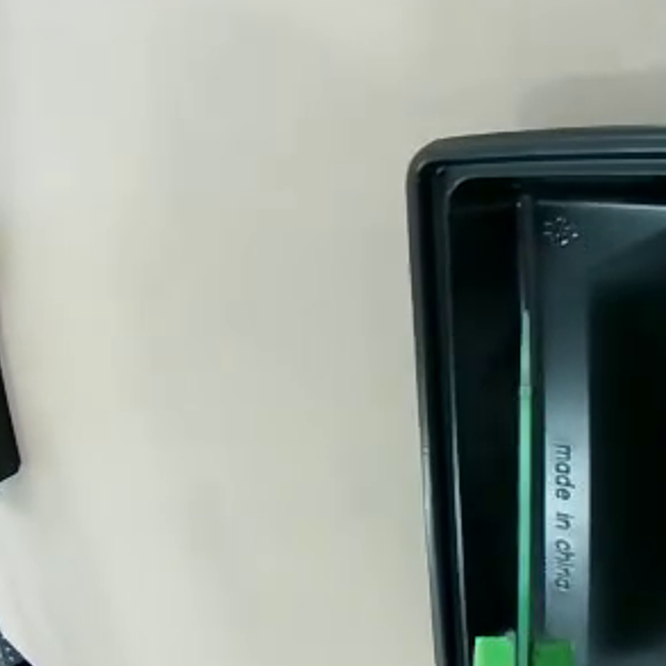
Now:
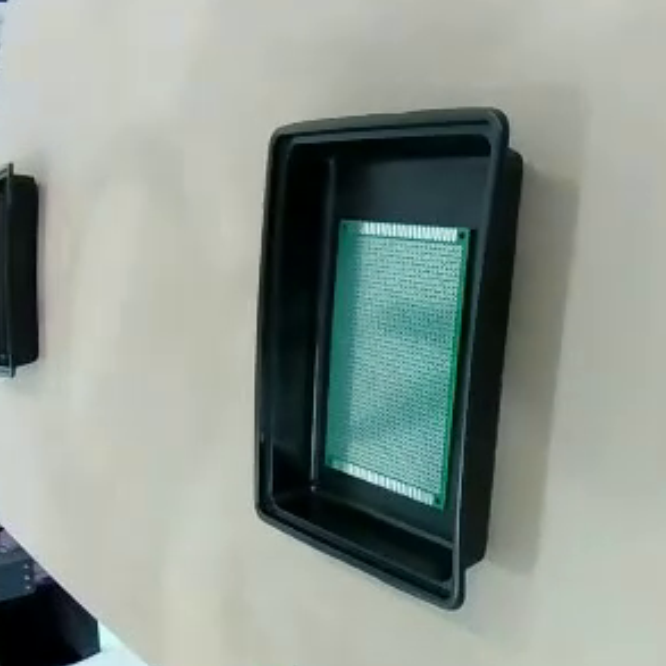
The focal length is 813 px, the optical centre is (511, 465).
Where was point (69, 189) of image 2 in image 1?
[19, 240]
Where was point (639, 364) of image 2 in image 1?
out of view
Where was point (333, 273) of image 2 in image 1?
[540, 399]
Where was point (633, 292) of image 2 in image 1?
out of view
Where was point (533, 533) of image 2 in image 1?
out of view
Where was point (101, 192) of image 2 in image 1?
[65, 243]
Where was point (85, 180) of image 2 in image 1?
[39, 227]
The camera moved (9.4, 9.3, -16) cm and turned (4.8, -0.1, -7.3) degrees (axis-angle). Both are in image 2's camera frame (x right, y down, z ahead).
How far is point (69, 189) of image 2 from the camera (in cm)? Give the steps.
Match in image 1: (19, 240)
Lens distortion: too large to triangulate
Depth ≈ 56.0 cm
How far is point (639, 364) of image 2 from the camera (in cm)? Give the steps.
Match in image 1: out of view, so can't triangulate
Depth ≈ 28.4 cm
